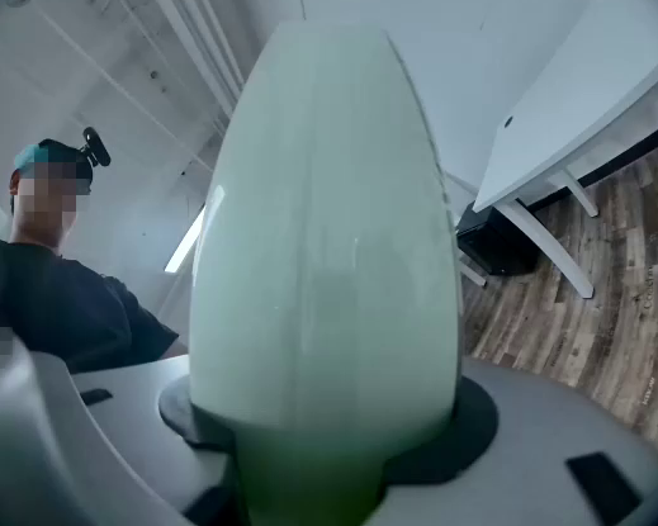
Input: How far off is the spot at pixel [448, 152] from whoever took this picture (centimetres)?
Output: 117.9 cm.
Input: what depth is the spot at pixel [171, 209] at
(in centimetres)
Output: 219.3 cm.
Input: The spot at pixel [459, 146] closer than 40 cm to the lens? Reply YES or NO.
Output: NO.
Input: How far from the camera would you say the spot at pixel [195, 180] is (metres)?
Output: 2.254 m.
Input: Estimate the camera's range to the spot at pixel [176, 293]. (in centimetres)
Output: 286.6 cm.
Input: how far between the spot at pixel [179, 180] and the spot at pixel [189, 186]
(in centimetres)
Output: 18.3 cm.
